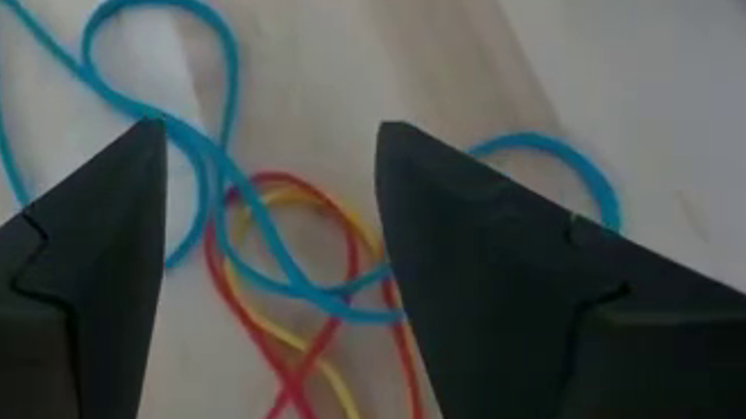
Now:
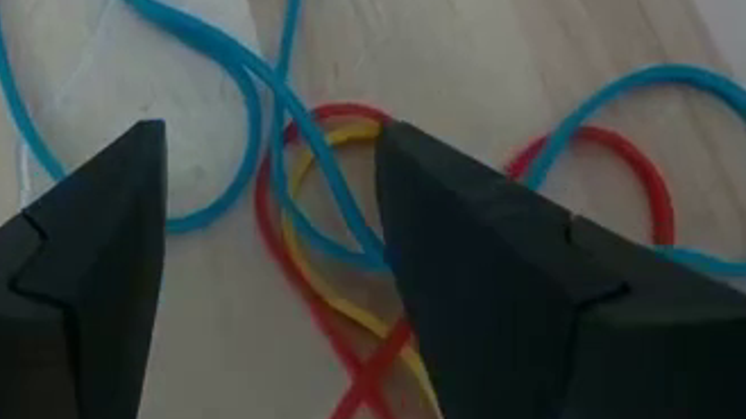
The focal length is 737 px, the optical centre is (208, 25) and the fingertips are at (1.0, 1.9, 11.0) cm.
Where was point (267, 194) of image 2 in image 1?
[213, 244]
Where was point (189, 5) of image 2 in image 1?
[149, 98]
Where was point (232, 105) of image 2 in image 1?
[185, 177]
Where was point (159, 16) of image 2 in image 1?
[126, 108]
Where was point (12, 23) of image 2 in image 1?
[11, 115]
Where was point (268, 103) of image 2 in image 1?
[213, 175]
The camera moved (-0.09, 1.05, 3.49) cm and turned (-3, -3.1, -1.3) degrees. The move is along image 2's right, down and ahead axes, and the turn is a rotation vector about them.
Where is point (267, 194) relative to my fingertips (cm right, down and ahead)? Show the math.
In image 1: (213, 244)
Lens distortion: small
Corrected for the turn = (213, 244) rotated by (3, 3.1, 1.3) degrees = (248, 203)
Shift in x = 248 - 267 = -19 px
Pixels from centre = 248 - 208 = 40 px
Depth = (focal length * move right - pixels from centre * move ahead) / shift = (737 * (-0.09) - 40 * 3.49) / (-19) = (-66.33 - 139.6) / (-19) = -205.93 / (-19) = 10.8 cm
Right of the camera = (x - centre x) * depth / focal length = (267 - 208) * 10.8 / 737 = 0.9 cm
Down from the camera = (y - centre y) * depth / focal length = (194 - 25) * 10.8 / 737 = 2.5 cm
Offset = (right, down, depth) - fingertips = (0.9, 2.5, 10.8) - (1.0, 1.9, 11.0) = (-0.1, 0.6, -0.2) cm
Between the fingers? yes
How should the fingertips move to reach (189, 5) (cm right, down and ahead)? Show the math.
In image 1: (149, 98)
Lens distortion: small
Corrected for the turn = (149, 98) rotated by (3, 3.1, 1.3) degrees = (188, 58)
Shift in y = 58 - 5 = 53 px
Pixels from centre = 58 - 25 = 33 px
Depth = (focal length * move down - pixels from centre * move ahead) / shift = (737 * 1.05 - 33 * 3.49) / 53 = (773.85 - 115.17) / 53 = 658.68 / 53 = 12.4 cm
Right of the camera = (x - centre x) * depth / focal length = (189 - 208) * 12.4 / 737 = -0.3 cm
Down from the camera = (y - centre y) * depth / focal length = (5 - 25) * 12.4 / 737 = -0.3 cm
Offset = (right, down, depth) - fingertips = (-0.3, -0.3, 12.4) - (1.0, 1.9, 11.0) = (-1.3, -2.2, 1.4) cm
Between the fingers? no
